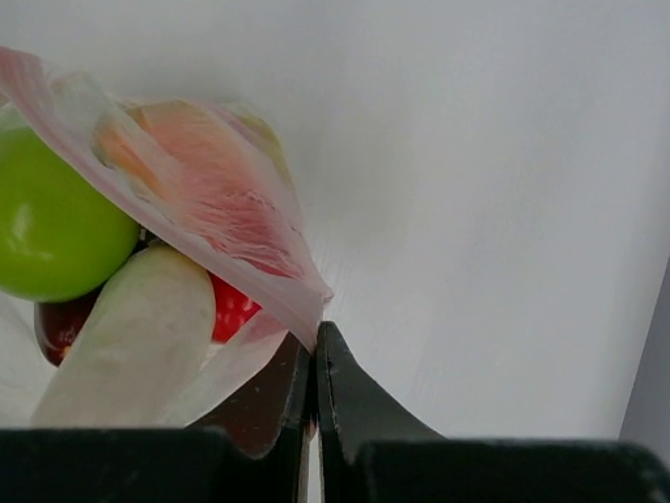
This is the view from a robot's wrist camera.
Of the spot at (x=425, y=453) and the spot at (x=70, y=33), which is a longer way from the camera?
The spot at (x=70, y=33).
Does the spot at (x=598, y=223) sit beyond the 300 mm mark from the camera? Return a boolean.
True
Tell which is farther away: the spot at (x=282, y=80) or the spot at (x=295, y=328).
The spot at (x=282, y=80).
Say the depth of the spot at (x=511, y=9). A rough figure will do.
499 mm.
